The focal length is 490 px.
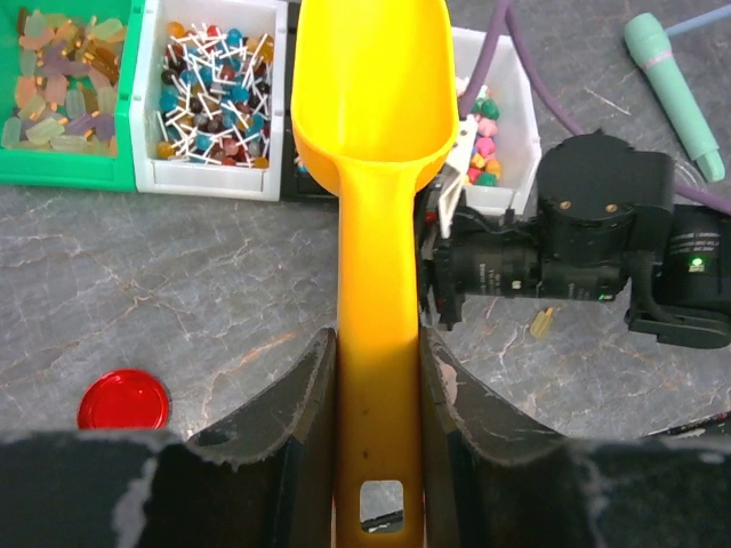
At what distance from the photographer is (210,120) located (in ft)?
1.506

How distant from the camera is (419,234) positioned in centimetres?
31.9

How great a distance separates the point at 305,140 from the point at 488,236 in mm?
193

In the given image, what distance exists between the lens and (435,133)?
0.178 metres

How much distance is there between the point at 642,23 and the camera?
61.3 cm

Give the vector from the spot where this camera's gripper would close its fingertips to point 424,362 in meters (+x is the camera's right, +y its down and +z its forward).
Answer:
(0.009, 0.002, -0.035)

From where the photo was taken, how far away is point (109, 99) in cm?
46.0

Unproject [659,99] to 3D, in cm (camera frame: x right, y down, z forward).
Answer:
(38.3, -22.7, 62.4)

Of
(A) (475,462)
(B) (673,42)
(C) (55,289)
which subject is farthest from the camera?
(B) (673,42)

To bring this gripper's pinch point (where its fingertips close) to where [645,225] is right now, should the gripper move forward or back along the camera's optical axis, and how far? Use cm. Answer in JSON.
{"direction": "forward", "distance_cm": 10.2}

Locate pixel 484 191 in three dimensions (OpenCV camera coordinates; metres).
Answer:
(0.116, -0.081, 0.477)

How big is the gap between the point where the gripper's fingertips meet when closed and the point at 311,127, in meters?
0.082

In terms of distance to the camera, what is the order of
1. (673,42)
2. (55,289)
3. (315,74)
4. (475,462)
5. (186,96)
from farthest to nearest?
(673,42) > (186,96) > (55,289) > (315,74) > (475,462)

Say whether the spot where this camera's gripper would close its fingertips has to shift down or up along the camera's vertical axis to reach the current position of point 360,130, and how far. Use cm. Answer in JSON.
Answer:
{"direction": "up", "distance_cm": 7.5}

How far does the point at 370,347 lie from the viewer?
0.429 feet

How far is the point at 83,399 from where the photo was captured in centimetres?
38.7

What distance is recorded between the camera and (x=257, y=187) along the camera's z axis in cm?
44.3

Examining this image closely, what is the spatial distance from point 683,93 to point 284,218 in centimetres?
51.7

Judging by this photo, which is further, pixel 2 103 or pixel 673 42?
pixel 673 42

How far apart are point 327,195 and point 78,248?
220 millimetres

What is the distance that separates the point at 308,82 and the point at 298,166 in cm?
26.1

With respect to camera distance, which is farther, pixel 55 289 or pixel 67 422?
pixel 55 289

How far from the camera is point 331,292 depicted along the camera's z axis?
1.520ft

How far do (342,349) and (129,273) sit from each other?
14.22 inches

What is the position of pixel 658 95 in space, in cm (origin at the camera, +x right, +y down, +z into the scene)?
(37.7, -23.0, 61.6)

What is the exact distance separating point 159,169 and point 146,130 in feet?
0.106

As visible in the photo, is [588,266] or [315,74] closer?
[315,74]
